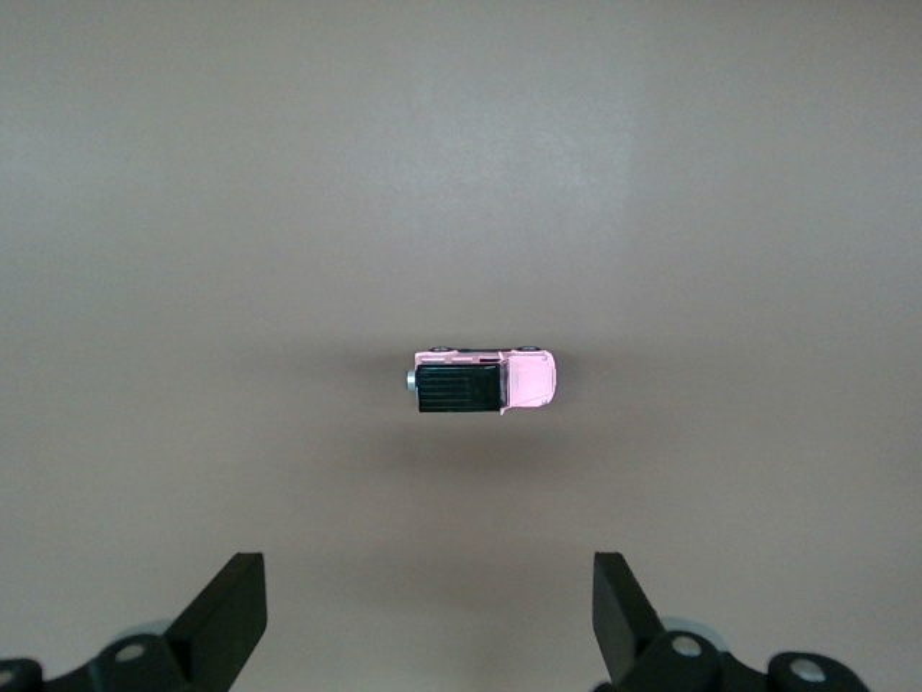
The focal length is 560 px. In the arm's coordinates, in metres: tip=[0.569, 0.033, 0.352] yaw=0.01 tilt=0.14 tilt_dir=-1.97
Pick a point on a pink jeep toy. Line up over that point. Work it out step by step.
Pink jeep toy: pixel (500, 381)
Going straight down, the gripper lands at: (475, 336)
Error right in the picture ≈ 0.022 m
Error up in the picture ≈ -0.029 m
Picture right, in the arm's axes = (cos(yaw), sin(yaw)) = (cos(0.01), sin(0.01)) = (1.000, 0.010)
Picture up, in the arm's axes = (-sin(yaw), cos(yaw)) = (-0.010, 1.000)
Move = error right · picture right + error up · picture up = 0.022 · (1.000, 0.010) + (-0.029) · (-0.010, 1.000) = (0.022, -0.029) m
New position = tip + move = (0.569, 0.033) + (0.022, -0.029) = (0.591, 0.004) m
Distance to move = √(0.022² + (-0.029)²) = 0.036 m
Already lined up (within 0.02 m)? 0.036 ≥ 0.02, so no
